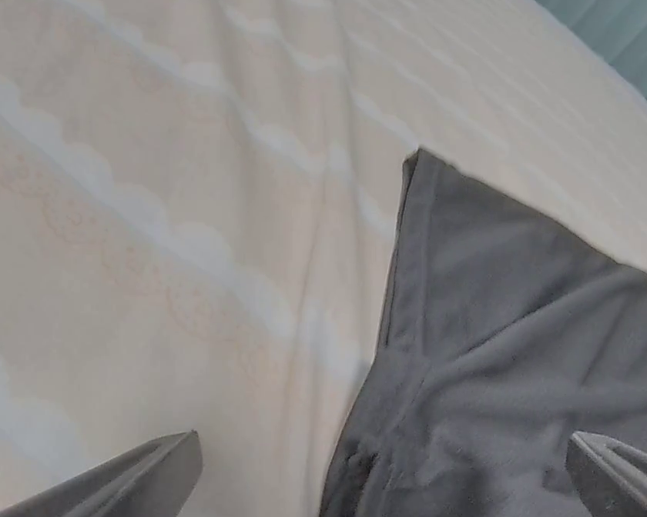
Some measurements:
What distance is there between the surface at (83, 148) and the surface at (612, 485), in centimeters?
19.8 centimeters
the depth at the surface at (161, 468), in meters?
0.082 meters
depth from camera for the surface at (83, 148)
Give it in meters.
0.147 meters
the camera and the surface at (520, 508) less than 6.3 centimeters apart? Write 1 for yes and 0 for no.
0
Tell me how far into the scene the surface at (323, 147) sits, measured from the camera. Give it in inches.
7.7 inches
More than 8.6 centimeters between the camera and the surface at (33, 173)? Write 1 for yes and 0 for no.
1
